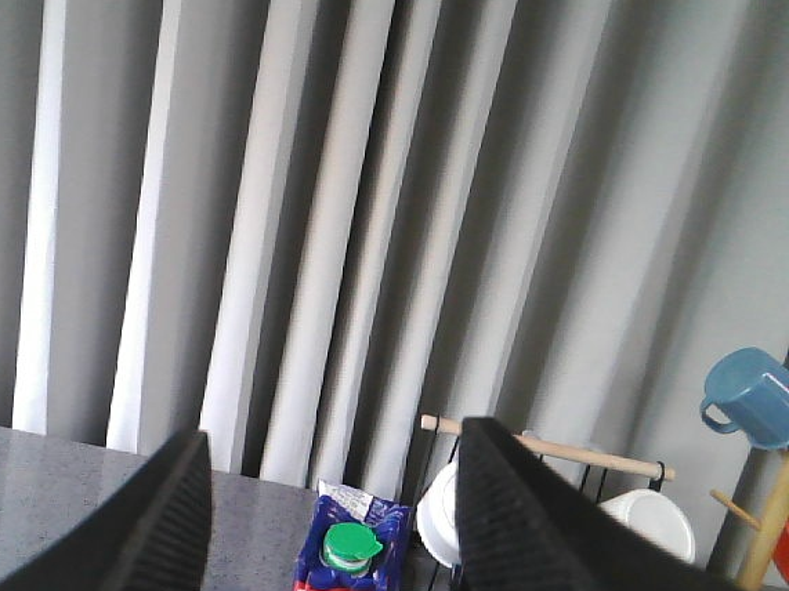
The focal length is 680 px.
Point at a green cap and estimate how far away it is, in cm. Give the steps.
Position in the image: (351, 544)
Endpoints: (325, 539), (374, 555)
Apparent size = √((374 - 325)² + (555 - 539)²) = 52 px
Physical size ≈ 3.0 cm
Distance from the camera = focal length × physical size / apparent size = 680 × 3.0 / 52 = 39.2 cm
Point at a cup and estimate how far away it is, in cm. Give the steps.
Position in the image: (748, 384)
Endpoints: (744, 348), (744, 430)
Apparent size = 430 - 348 = 82 px
Physical size ≈ 7.7 cm
Distance from the camera = focal length × physical size / apparent size = 680 × 7.7 / 82 = 63.9 cm
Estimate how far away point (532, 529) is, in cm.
8.5
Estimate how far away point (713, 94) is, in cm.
67.7
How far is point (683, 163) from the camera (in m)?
0.693
